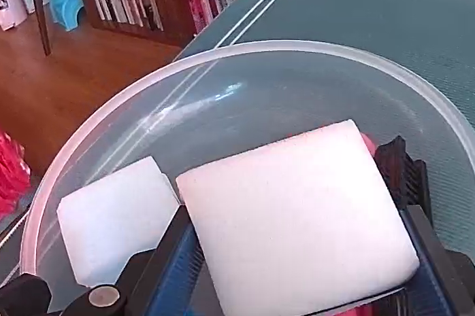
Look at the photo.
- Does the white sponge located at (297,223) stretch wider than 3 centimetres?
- Yes.
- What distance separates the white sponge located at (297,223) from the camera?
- 10.1 centimetres.
